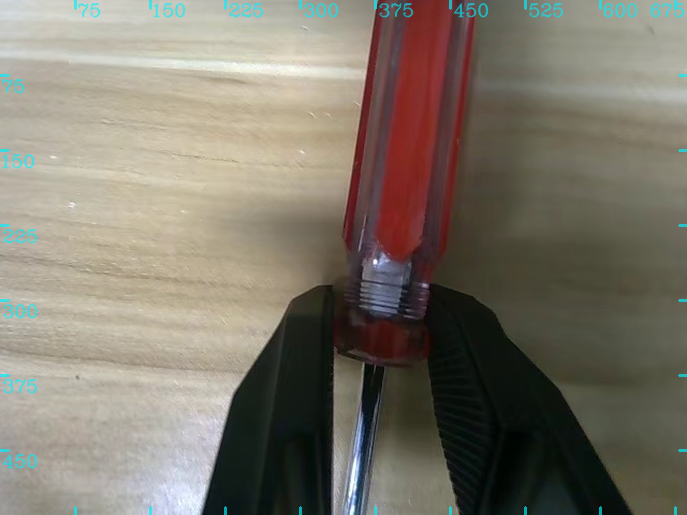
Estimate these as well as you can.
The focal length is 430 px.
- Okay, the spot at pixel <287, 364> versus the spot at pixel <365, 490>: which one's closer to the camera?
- The closer one is the spot at pixel <287, 364>.
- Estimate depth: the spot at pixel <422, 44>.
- Close to 0.083 meters.
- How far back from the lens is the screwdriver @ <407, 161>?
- 0.082 meters.
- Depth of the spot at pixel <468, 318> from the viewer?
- About 0.077 meters.
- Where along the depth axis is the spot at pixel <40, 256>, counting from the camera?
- Estimated at 0.111 meters.
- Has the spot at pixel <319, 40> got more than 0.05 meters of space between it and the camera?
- Yes
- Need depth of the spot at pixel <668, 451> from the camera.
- It's about 0.098 meters away.
